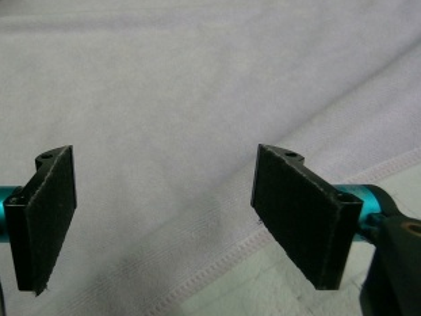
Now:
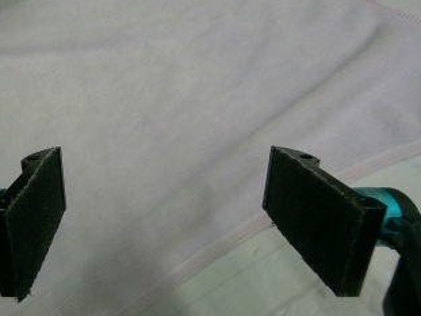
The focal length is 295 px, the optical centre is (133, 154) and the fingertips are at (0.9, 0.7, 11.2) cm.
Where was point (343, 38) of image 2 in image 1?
[401, 26]
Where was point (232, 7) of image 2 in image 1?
out of view
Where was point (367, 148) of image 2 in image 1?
out of view
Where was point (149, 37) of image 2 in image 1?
[202, 18]
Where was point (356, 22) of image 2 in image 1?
[413, 11]
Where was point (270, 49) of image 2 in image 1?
[326, 34]
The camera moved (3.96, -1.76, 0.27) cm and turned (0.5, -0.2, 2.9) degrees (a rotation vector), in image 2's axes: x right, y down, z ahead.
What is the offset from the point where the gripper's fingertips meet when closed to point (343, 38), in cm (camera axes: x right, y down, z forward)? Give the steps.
Same point in image 1: (401, 26)
Lens distortion: small
Without the rotation = (401, 26) rotated by (-0.5, 0.2, -2.9) degrees = (395, 15)
Shift in x = 395 - 343 = 52 px
Pixels from centre = 395 - 133 = 262 px
Depth = (focal length * move right - pixels from centre * move ahead) / shift = (295 * 3.96 - 262 * 0.27) / 52 = (1168.2 - 70.74) / 52 = 1097.46 / 52 = 21.1 cm
Right of the camera = (x - centre x) * depth / focal length = (343 - 133) * 21.1 / 295 = 15.0 cm
Down from the camera = (y - centre y) * depth / focal length = (38 - 154) * 21.1 / 295 = -8.3 cm
From the fingertips = (right, down, depth) - fingertips = (15.0, -8.3, 21.1) - (0.9, 0.7, 11.2) = (14.1, -9.0, 9.9) cm
Between the fingers? no
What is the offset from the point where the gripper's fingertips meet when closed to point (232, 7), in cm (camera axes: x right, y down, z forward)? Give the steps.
Same point in image 1: out of view, so can't triangulate
Depth ≈ 25.6 cm
Right of the camera = (x - centre x) * depth / focal length = (232 - 133) * 25.6 / 295 = 8.6 cm
Down from the camera = (y - centre y) * depth / focal length = (7 - 154) * 25.6 / 295 = -12.8 cm
From the fingertips = (right, down, depth) - fingertips = (8.6, -12.8, 25.6) - (0.9, 0.7, 11.2) = (7.7, -13.5, 14.4) cm
Between the fingers? no
